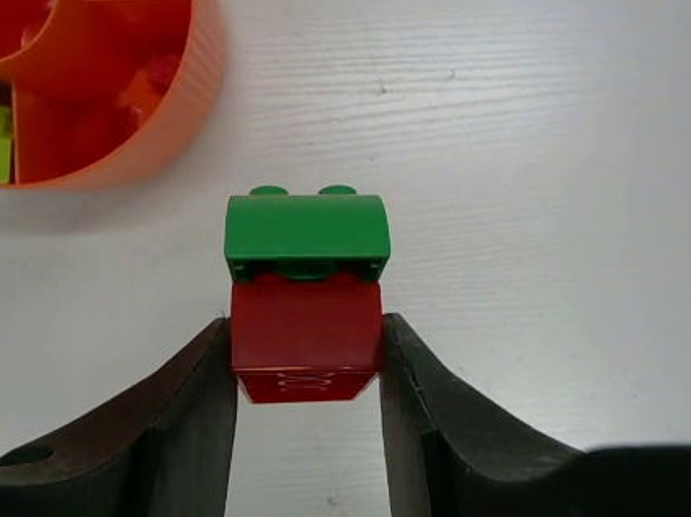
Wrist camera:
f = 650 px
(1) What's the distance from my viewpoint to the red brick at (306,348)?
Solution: 13.2 cm
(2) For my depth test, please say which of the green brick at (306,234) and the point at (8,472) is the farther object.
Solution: the green brick at (306,234)
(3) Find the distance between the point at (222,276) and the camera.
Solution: 35.1 cm
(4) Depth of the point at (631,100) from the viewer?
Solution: 34.6 cm
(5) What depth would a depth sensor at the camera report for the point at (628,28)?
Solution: 34.3 cm
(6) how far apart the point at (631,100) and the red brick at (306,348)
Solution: 28.7 cm
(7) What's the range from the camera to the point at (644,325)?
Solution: 35.4 cm
